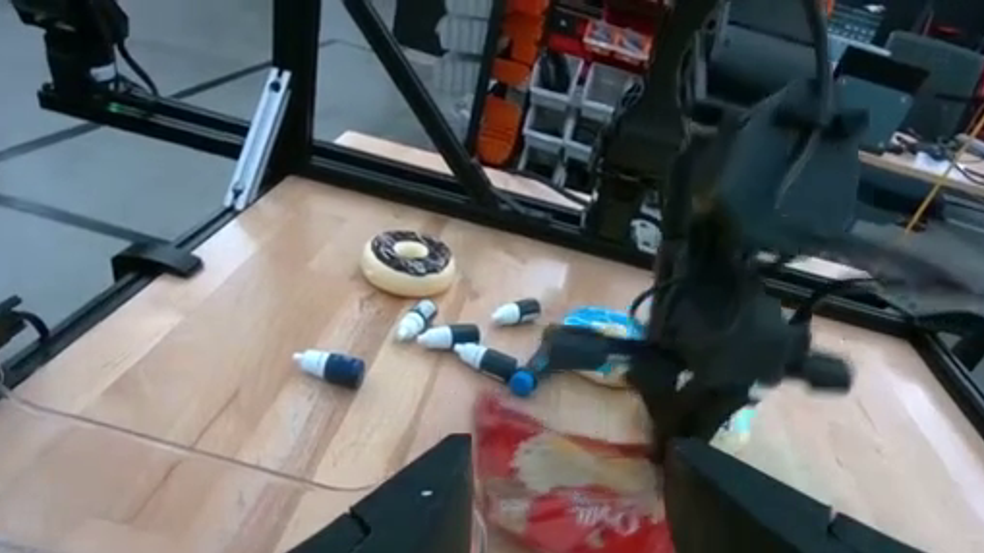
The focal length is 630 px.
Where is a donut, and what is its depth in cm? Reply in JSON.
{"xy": [406, 258], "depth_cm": 54.1}
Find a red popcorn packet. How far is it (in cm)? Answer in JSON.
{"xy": [569, 486], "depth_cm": 38.5}
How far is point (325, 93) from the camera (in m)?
3.387
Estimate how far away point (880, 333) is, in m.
0.706
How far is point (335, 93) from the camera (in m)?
3.418
